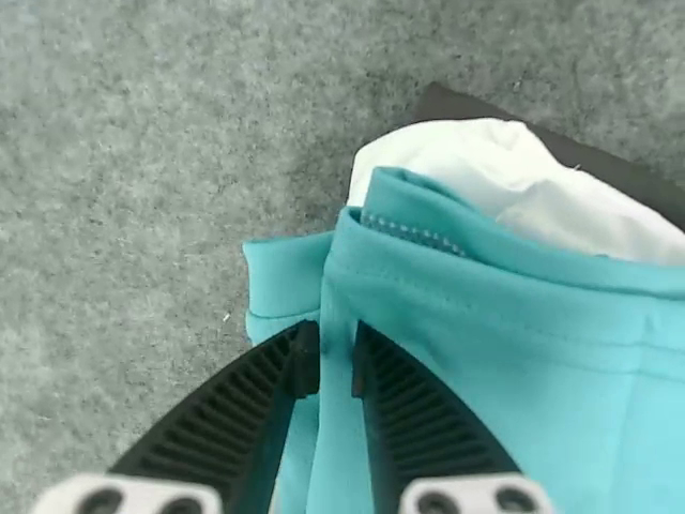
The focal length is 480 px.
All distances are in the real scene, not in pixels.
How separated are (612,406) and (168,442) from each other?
4.64 inches

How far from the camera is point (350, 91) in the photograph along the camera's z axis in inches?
6.10

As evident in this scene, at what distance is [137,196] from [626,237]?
152 millimetres

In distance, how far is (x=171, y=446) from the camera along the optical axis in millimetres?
85

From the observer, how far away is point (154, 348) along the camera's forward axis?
17.5cm

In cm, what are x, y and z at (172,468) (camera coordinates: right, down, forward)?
(-3.0, 3.5, 8.0)

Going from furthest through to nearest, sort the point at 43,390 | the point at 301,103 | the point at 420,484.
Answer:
1. the point at 43,390
2. the point at 301,103
3. the point at 420,484

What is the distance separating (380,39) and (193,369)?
0.431 ft

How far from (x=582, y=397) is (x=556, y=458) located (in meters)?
0.02

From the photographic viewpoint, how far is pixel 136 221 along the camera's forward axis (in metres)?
0.16

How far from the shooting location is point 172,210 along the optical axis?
16.3 centimetres

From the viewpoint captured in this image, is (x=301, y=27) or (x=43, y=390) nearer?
(x=301, y=27)

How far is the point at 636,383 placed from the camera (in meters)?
0.14

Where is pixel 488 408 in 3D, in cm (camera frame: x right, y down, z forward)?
(3.8, 4.2, 13.6)

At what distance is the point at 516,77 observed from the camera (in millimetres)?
155

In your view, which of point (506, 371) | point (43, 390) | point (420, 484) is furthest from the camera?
point (43, 390)

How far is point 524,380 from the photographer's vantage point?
134 mm

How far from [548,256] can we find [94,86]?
14.5cm

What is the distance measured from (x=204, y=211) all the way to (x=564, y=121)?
0.12m

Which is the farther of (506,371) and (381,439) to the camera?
(506,371)

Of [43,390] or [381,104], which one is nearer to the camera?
[381,104]

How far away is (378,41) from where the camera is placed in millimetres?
151

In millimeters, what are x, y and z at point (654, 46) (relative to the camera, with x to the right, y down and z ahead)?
(96, -67, 153)
